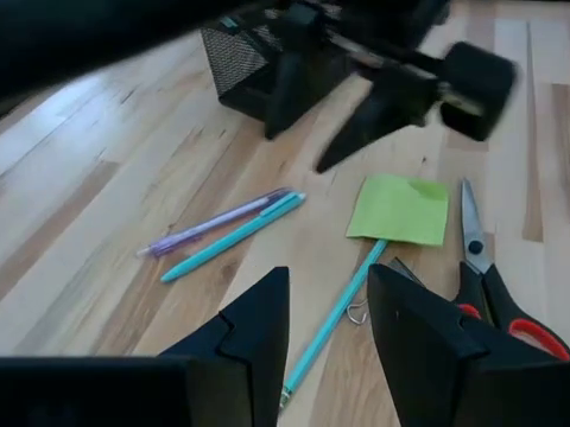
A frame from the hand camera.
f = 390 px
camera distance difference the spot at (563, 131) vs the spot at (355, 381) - 132 millimetres
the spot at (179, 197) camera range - 370 millimetres
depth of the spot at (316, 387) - 242 millimetres
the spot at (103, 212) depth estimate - 368 millimetres
